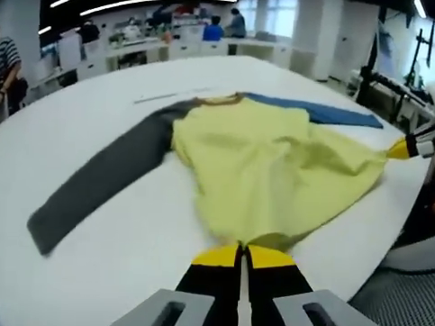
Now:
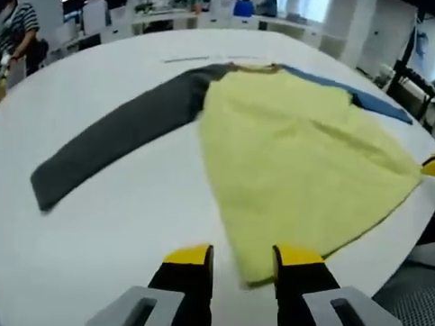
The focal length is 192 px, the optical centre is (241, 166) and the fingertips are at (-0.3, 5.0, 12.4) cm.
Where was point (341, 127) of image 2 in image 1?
[304, 144]
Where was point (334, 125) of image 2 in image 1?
[297, 144]
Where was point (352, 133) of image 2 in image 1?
[315, 149]
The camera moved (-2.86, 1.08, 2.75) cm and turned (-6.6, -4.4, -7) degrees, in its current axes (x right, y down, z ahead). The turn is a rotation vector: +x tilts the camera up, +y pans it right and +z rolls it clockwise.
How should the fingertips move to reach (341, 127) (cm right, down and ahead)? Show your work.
In image 1: (304, 144)
Lens distortion: too large to triangulate
Depth by eye ≈ 28.3 cm
Right of the camera ≈ 16.7 cm
Down from the camera ≈ -6.4 cm
From the fingertips = (right, down, depth) - fingertips = (16.7, -6.4, 28.3) - (-0.3, 5.0, 12.4) = (17.0, -11.4, 15.9) cm
Is that point where the fingertips would close? no
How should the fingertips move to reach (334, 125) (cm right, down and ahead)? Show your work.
In image 1: (297, 144)
Lens distortion: too large to triangulate
Depth by eye ≈ 28.3 cm
Right of the camera ≈ 15.3 cm
Down from the camera ≈ -6.7 cm
From the fingertips = (right, down, depth) - fingertips = (15.3, -6.7, 28.3) - (-0.3, 5.0, 12.4) = (15.6, -11.7, 15.9) cm
Is that point where the fingertips would close? no
